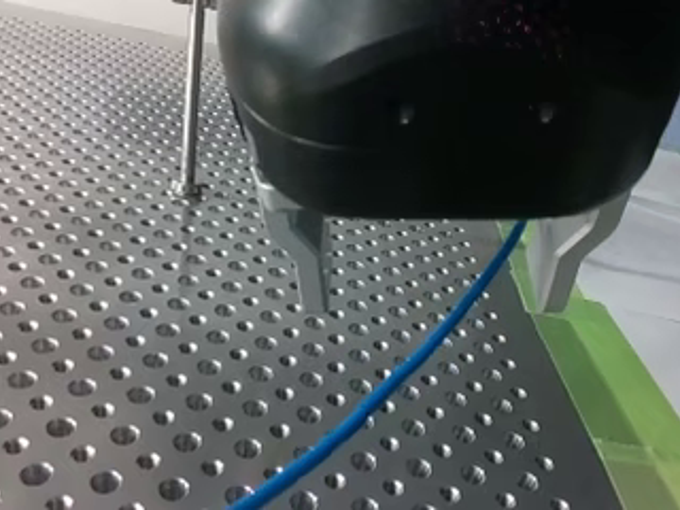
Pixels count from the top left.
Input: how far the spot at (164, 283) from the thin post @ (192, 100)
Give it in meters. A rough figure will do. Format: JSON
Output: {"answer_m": 0.12}
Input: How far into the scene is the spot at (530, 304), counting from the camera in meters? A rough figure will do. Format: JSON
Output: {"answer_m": 0.34}
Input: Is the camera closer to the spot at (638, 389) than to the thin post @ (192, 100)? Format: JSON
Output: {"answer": true}
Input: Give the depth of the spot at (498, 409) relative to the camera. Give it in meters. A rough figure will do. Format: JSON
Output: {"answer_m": 0.26}
